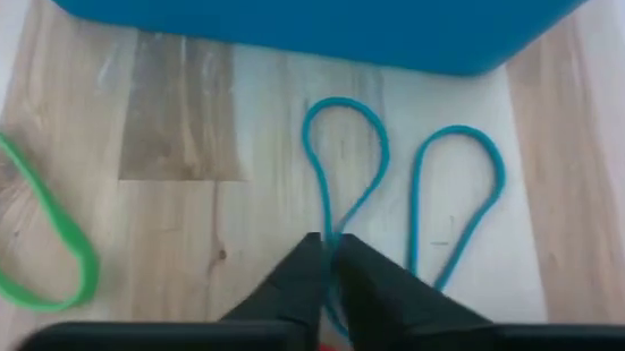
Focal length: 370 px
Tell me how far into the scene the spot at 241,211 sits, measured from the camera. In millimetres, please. 107 mm
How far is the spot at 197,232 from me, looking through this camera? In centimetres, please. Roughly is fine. 10 cm
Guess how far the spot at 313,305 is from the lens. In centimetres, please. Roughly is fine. 6 cm
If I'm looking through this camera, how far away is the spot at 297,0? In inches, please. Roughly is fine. 4 in
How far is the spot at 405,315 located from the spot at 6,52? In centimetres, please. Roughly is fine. 15 cm
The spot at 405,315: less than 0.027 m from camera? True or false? False
